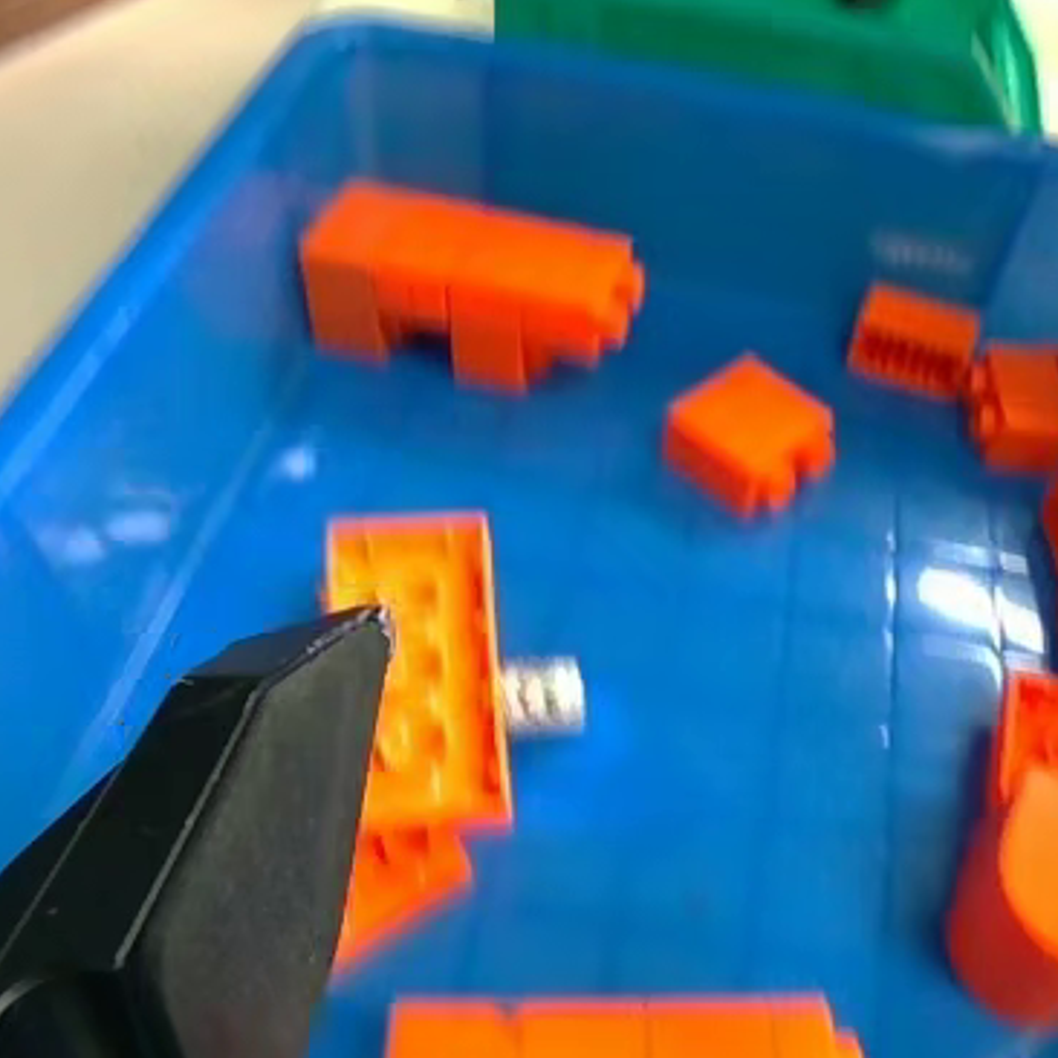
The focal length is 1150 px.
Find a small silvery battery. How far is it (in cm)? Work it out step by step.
Pixel: (539, 695)
Edge pixels: (543, 660), (543, 735)
Span in the image = 735 - 660 = 75 px
Real span ≈ 1.4 cm
Depth = focal length · real span / span in the image = 1150 · 1.4 / 75 = 21.5 cm
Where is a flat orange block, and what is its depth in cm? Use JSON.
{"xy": [417, 669], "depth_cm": 20.2}
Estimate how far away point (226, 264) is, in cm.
23.5
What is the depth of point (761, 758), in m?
0.224
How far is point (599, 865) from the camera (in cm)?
20.6
